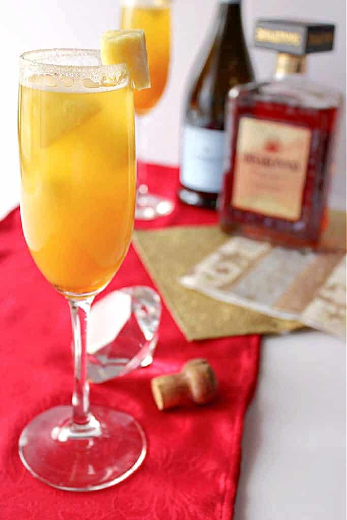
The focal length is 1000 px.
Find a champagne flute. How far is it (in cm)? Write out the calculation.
Pixel: (77, 242)
Opposite edges: (74, 52), (84, 489)
Size in pixels = √((84 - 74)² + (489 - 52)²) = 437 px
True size ≈ 23.7 cm
Depth = focal length · true size / size in pixels = 1000 · 23.7 / 437 = 54.2 cm
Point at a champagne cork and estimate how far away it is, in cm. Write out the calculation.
Pixel: (186, 386)
Opposite edges: (153, 396), (215, 376)
Size in pixels = √((215 - 153)² + (396 - 376)²) = 65 px
True size ≈ 4.0 cm
Depth = focal length · true size / size in pixels = 1000 · 4.0 / 65 = 61.5 cm
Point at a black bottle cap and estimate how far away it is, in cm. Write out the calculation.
Pixel: (293, 36)
Opposite edges: (255, 33), (333, 39)
Size in pixels = √((333 - 255)² + (39 - 33)²) = 78 px
True size ≈ 6.2 cm
Depth = focal length · true size / size in pixels = 1000 · 6.2 / 78 = 79.5 cm
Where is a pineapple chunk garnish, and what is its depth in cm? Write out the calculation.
Pixel: (127, 54)
Opposite edges: (110, 30), (150, 86)
Size in pixels = √((150 - 110)² + (86 - 30)²) = 69 px
True size ≈ 3.6 cm
Depth = focal length · true size / size in pixels = 1000 · 3.6 / 69 = 52.2 cm
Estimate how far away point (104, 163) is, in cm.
53.2
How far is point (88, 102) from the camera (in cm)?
52.0
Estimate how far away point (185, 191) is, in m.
0.921
